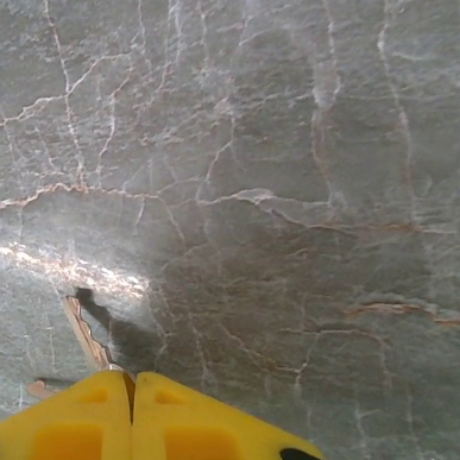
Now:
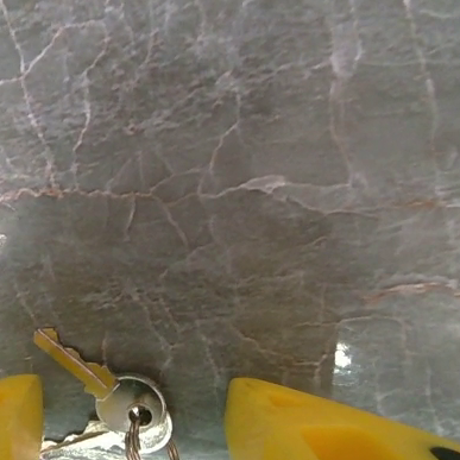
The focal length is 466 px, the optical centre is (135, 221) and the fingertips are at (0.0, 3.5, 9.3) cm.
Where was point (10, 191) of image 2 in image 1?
[49, 185]
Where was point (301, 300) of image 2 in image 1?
[283, 306]
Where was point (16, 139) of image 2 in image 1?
[57, 143]
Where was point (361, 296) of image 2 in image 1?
[341, 310]
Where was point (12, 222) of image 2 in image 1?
[48, 210]
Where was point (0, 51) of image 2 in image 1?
[52, 75]
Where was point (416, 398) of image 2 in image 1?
[397, 423]
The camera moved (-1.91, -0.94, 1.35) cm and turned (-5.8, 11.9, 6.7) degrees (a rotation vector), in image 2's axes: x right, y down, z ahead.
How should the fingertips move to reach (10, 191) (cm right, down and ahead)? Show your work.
Match in image 1: (49, 185)
Lens distortion: small
Without the rotation = (49, 185) rotated by (5.8, -11.9, -6.7) degrees = (-65, 150)
Shift in x = -65 − 10 = -75 px
Pixels from centre = -65 − 135 = -200 px
Depth = (focal length × move right − pixels from centre × move ahead) / shift = (466 × (-1.91) − (-200) × 1.35) / (-75) = (-890.06 − (-270)) / (-75) = -620.06 / (-75) = 8.3 cm
Right of the camera = (x − centre x) × depth / focal length = (10 − 135) × 8.3 / 466 = -2.2 cm
Down from the camera = (y − centre y) × depth / focal length = (191 − 221) × 8.3 / 466 = -0.5 cm
Offset = (right, down, depth) − fingertips = (-2.2, -0.5, 8.3) − (0.0, 3.5, 9.3) = (-2.2, -4.0, -1.0) cm
If I closed now, would that point be between the fingertips? no
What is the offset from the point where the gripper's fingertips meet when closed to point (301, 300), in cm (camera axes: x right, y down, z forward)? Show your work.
Match in image 1: (283, 306)
Lens distortion: small
Without the rotation = (283, 306) rotated by (5.8, -11.9, -6.7) degrees = (186, 244)
Shift in x = 186 − 301 = -115 px
Pixels from centre = 186 − 135 = 51 px
Depth = (focal length × move right − pixels from centre × move ahead) / shift = (466 × (-1.91) − 51 × 1.35) / (-115) = (-890.06 − 68.85) / (-115) = -958.91 / (-115) = 8.3 cm
Right of the camera = (x − centre x) × depth / focal length = (301 − 135) × 8.3 / 466 = 3.0 cm
Down from the camera = (y − centre y) × depth / focal length = (300 − 221) × 8.3 / 466 = 1.4 cm
Offset = (right, down, depth) − fingertips = (3.0, 1.4, 8.3) − (0.0, 3.5, 9.3) = (3.0, -2.1, -1.0) cm
If I closed now, would that point be between the fingertips? no
